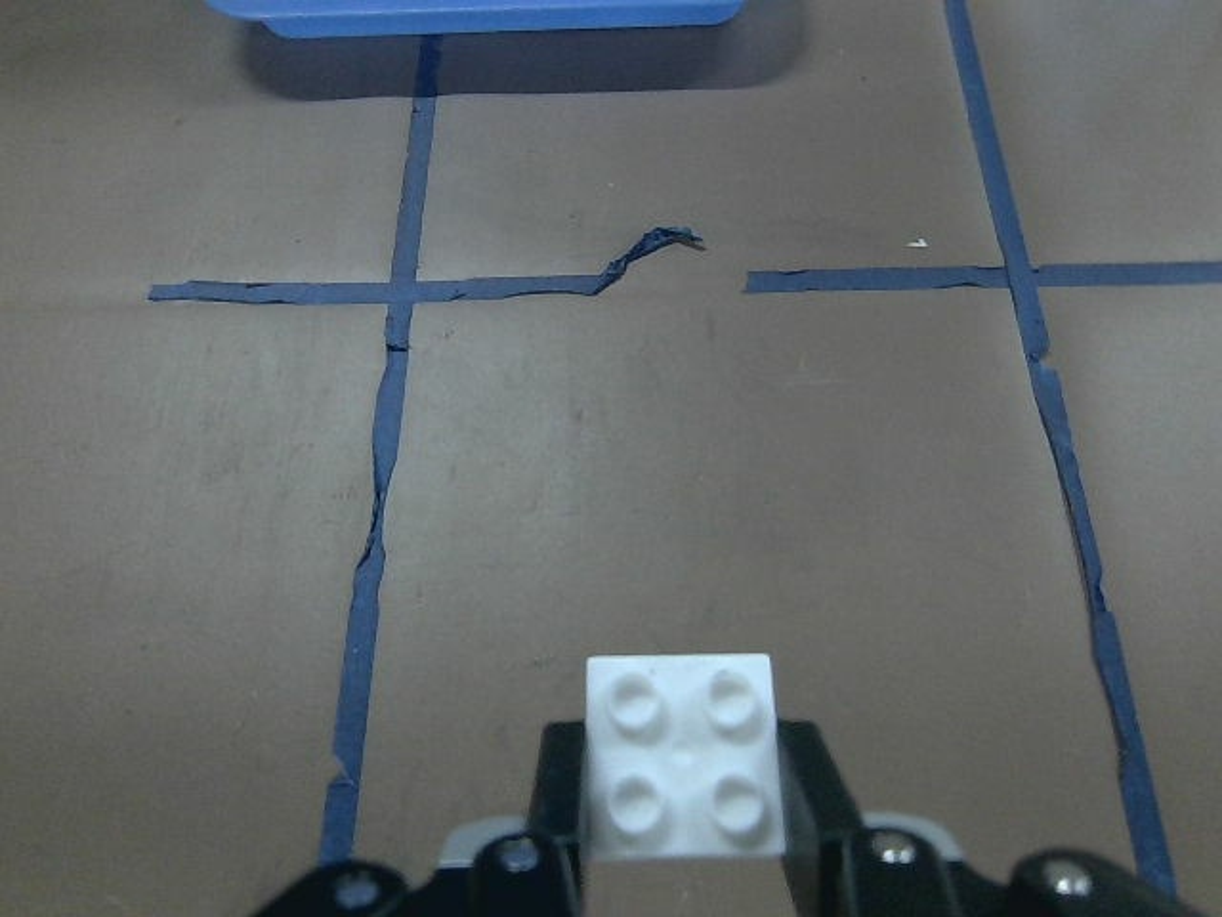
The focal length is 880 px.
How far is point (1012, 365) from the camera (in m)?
0.321
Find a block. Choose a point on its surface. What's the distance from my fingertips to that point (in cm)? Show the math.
Where the fingertips would meet: at (682, 784), depth: about 16.0 cm
Block: at (680, 726), depth: about 14.6 cm
Forward = object depth - fingertip depth = 14.6 - 16.0 = -1.4 cm
Right of the fingertips: about -0.1 cm
Down from the fingertips: about -1.5 cm
Total distance = sqrt(forward^2 + right^2 + down^2) = sqrt((-1.4)^2 + (-0.1)^2 + (-1.5)^2) = 2.1 cm
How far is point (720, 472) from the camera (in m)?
0.308
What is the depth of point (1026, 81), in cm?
38.1
